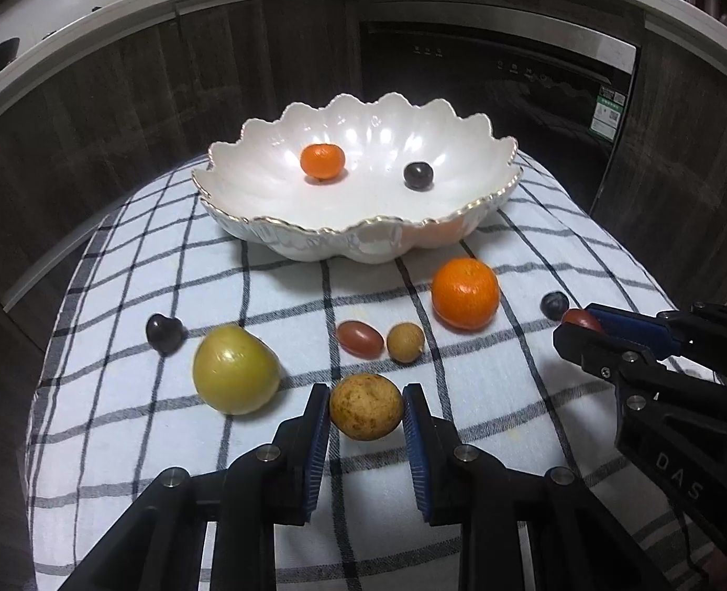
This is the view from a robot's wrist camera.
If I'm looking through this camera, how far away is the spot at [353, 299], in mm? 222 mm
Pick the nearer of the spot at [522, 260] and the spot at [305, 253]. the spot at [305, 253]
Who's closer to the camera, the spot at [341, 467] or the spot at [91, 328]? the spot at [341, 467]
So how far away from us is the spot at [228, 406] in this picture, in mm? 145 mm
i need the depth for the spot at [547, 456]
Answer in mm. 137 mm
